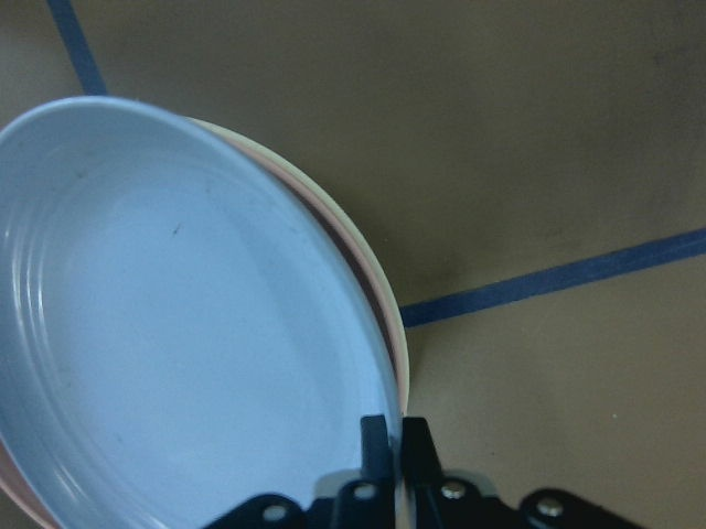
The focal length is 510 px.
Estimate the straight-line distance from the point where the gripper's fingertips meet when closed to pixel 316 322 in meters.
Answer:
0.047

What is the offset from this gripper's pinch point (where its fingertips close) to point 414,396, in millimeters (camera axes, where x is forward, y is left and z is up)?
(66, -14, 0)

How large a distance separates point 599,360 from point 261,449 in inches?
5.47

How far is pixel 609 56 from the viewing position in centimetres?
18.0

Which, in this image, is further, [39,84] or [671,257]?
[39,84]

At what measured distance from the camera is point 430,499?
0.364 feet

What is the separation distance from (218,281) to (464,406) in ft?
0.391

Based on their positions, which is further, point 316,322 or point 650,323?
point 650,323

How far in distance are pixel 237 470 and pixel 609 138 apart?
18.7cm

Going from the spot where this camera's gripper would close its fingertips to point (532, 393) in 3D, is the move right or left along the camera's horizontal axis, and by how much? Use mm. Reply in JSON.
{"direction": "right", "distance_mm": 63}

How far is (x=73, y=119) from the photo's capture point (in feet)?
0.530

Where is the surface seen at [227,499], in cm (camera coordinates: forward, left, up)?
(20.5, 5.1, -9.4)

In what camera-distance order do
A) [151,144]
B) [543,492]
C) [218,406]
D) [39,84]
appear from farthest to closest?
[39,84] → [218,406] → [151,144] → [543,492]

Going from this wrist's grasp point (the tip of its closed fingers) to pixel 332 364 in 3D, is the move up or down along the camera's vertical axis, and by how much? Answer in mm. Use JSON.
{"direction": "up", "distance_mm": 25}

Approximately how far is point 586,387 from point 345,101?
0.499 ft

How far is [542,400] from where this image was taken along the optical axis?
8.58 inches

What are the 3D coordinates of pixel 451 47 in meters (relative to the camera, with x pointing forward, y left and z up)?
(0.188, -0.035, 0.079)

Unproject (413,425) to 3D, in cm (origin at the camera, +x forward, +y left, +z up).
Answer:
(14.3, -1.6, -4.5)

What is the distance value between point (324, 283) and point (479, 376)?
0.310 ft

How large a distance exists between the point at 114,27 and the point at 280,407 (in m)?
0.165

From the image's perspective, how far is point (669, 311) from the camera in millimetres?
199

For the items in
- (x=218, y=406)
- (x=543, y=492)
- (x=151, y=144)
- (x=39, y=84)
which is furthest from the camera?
(x=39, y=84)

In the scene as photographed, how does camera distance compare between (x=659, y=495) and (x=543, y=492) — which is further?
(x=659, y=495)

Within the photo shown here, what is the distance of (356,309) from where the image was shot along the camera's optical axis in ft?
0.520

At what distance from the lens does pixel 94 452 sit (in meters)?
0.213

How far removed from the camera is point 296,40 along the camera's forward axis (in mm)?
196

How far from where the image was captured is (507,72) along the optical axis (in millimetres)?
187
